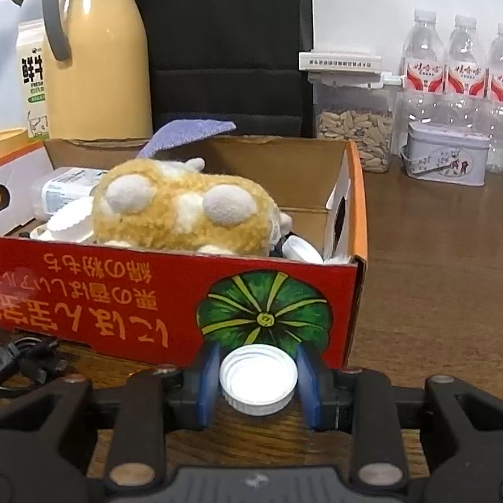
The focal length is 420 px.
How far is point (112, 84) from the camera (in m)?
0.45
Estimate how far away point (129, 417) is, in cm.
7.4
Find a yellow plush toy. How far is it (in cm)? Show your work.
Position in the image: (148, 203)
Opposite edges: (94, 197), (280, 211)
Size in pixels = √((280 − 94)² + (211 − 197)²) = 187 px
Real size ≈ 9.7 cm
Distance = focal length × real size ÷ size in pixels = 420 × 9.7 ÷ 187 = 21.8 cm
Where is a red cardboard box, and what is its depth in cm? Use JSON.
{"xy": [145, 306], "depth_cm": 18.8}
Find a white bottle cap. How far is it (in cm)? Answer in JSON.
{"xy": [258, 377], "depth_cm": 12.4}
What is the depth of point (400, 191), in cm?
45.9
